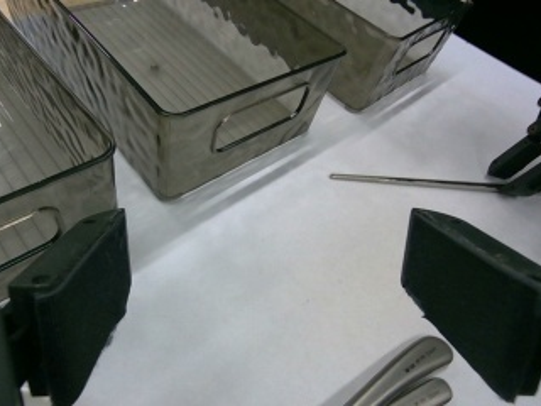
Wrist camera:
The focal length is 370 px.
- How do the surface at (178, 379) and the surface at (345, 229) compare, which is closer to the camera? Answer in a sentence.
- Of the surface at (178, 379) and the surface at (345, 229), the lower depth value goes to the surface at (178, 379).
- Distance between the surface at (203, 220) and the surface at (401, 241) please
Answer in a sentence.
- The estimated distance from the surface at (401, 241) to the surface at (203, 220) is 14.3 cm.
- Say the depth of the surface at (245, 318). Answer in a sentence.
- The surface at (245, 318) has a depth from the camera of 20.8 cm.
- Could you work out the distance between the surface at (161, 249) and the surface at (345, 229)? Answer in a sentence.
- As the crow flies, the surface at (161, 249) to the surface at (345, 229) is 12.9 cm.
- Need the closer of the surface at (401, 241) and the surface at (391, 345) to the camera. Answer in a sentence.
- In this photo, of the surface at (401, 241) and the surface at (391, 345), the one closer to the camera is the surface at (391, 345).
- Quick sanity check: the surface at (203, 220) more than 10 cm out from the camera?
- Yes.
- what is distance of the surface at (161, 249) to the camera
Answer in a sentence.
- In this image, the depth of the surface at (161, 249) is roughly 22.0 cm.
